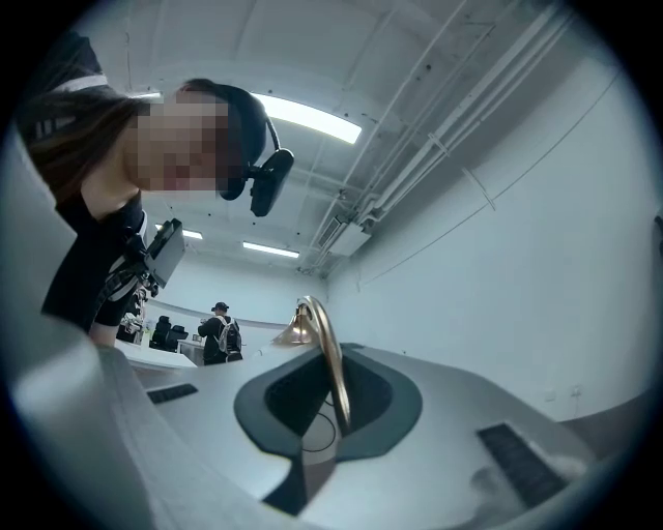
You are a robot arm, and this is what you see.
Given the point at (414, 286) and the point at (355, 300), the farther one from the lens is the point at (355, 300).
The point at (325, 180) appears at a camera distance of 247 centimeters.
Between the point at (287, 201) and the point at (398, 281), the lens is nearest to the point at (398, 281).
